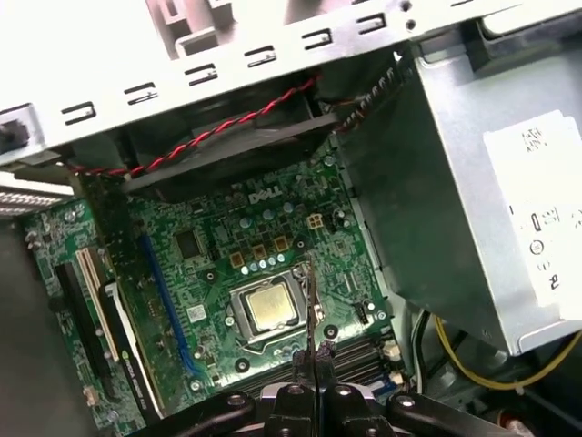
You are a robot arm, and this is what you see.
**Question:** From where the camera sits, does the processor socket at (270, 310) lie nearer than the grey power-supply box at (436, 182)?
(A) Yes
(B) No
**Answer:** (B)

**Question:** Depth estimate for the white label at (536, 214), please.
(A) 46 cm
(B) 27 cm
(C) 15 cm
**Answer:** (C)

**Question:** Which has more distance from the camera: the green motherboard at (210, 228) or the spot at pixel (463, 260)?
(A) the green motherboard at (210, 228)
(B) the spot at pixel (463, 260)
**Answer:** (A)

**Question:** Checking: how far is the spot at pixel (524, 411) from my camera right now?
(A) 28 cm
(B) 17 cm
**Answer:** (A)

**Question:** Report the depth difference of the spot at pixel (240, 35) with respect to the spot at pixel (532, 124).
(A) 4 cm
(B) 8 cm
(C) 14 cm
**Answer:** (C)

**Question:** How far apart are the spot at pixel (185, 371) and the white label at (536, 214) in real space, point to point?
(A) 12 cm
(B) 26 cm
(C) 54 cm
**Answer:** (B)

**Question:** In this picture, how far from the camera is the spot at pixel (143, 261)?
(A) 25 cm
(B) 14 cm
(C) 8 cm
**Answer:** (A)

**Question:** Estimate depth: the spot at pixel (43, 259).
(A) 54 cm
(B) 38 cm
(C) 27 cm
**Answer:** (C)

